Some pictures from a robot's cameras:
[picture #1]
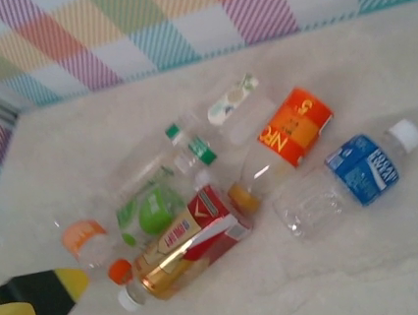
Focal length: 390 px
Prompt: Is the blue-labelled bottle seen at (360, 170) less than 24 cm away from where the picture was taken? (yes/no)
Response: no

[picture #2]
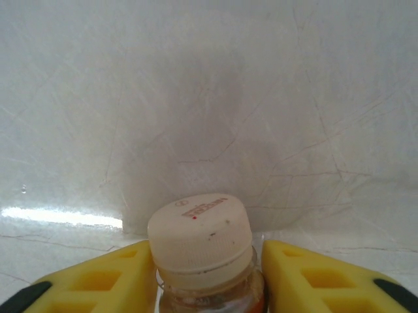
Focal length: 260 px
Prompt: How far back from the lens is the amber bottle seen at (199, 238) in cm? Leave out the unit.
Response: 7.1

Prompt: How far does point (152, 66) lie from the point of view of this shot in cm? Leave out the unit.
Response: 8.4

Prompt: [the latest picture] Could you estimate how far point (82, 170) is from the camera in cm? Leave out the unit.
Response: 9.3

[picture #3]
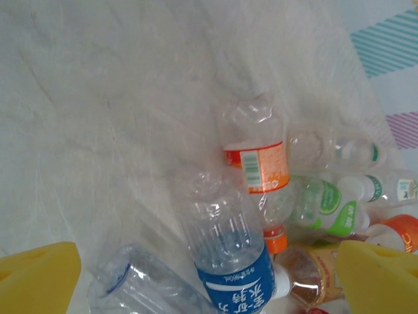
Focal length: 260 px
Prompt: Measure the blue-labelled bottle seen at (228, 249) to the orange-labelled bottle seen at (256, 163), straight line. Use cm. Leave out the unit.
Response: 7.5

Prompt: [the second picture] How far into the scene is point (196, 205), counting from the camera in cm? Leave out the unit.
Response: 8.7

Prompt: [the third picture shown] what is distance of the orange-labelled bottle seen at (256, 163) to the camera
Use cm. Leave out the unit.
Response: 22.4

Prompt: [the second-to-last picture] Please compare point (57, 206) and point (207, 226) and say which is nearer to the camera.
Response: point (207, 226)

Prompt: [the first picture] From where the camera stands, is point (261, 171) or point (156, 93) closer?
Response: point (261, 171)

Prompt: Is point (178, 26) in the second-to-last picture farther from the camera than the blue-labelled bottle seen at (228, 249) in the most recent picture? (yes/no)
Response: no

